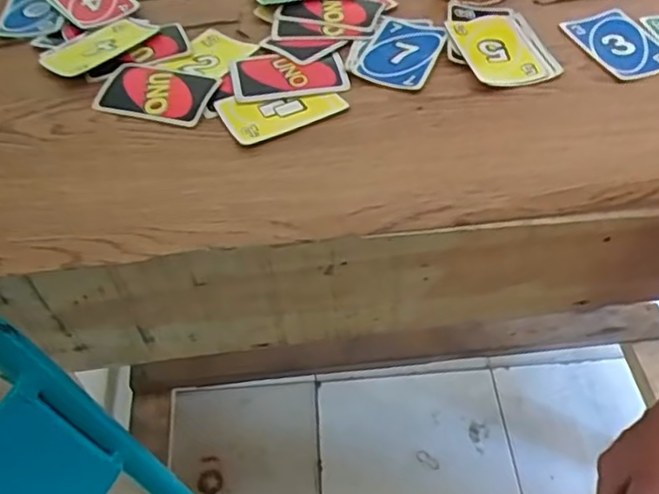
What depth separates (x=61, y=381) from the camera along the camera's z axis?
358 mm

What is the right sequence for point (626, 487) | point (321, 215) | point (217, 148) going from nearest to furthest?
point (321, 215) → point (217, 148) → point (626, 487)

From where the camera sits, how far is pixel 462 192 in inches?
16.17

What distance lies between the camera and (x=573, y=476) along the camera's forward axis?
0.960 metres

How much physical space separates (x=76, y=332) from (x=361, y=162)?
0.779 feet

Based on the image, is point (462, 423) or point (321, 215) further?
point (462, 423)

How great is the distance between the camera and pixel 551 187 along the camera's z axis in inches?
16.13

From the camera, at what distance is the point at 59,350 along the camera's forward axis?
0.478 metres

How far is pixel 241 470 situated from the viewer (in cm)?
99.5

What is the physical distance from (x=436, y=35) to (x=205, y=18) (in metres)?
0.195

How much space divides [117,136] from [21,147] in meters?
0.067

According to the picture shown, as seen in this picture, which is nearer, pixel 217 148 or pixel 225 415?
pixel 217 148

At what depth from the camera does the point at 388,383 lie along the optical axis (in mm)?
1080

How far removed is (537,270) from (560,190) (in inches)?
3.35

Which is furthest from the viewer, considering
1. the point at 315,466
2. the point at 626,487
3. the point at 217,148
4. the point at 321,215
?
the point at 315,466

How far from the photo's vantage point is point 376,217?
0.402 m

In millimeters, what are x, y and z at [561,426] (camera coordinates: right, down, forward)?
(366, 283, 1022)

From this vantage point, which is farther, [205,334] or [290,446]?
[290,446]

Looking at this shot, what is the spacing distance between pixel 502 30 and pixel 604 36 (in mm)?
80

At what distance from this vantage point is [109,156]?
17.64 inches

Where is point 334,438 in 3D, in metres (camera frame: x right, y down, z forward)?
(0.007, 0.298, 1.006)

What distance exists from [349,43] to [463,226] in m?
0.202

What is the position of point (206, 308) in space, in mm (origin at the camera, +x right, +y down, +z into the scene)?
(-88, 44, 462)
